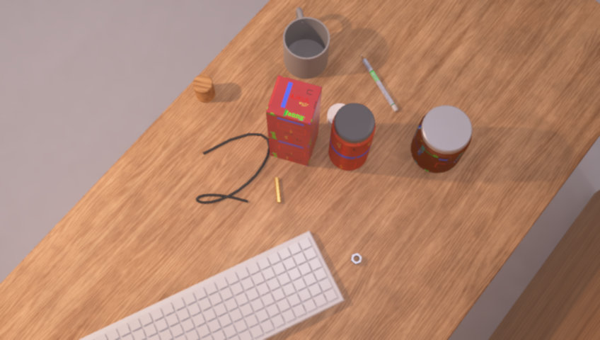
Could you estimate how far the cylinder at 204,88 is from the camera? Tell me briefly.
About 1275mm.

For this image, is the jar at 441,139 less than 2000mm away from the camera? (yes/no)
yes

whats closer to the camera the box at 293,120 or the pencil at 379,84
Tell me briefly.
the box

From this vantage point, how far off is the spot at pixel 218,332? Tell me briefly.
Estimated at 1180mm.

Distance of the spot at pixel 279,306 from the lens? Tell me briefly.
Maybe 1193mm.

